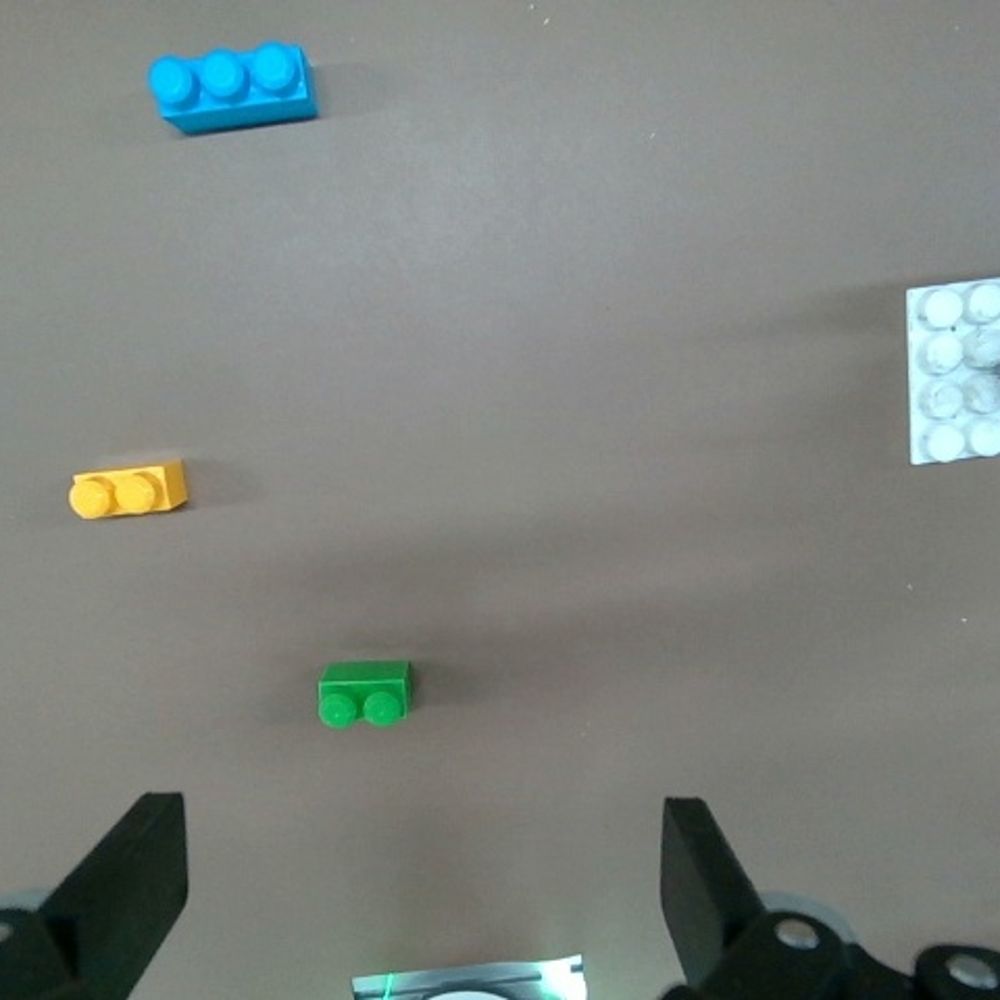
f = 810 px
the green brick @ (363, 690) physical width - 2.6 inches
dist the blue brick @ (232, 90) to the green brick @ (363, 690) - 15.9 inches
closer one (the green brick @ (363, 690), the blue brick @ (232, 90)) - The blue brick
